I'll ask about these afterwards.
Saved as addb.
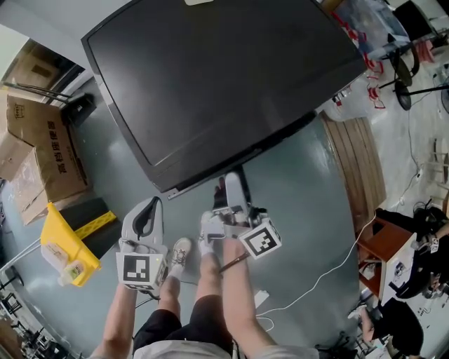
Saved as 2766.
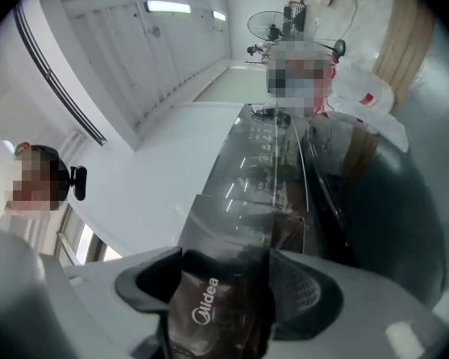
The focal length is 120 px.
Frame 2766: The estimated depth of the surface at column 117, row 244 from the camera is 856 mm.
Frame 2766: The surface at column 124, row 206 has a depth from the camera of 1058 mm.
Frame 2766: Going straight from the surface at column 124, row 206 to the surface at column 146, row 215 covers 343 mm.
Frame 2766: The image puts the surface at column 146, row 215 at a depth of 991 mm.
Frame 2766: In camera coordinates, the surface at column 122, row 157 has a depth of 1454 mm.
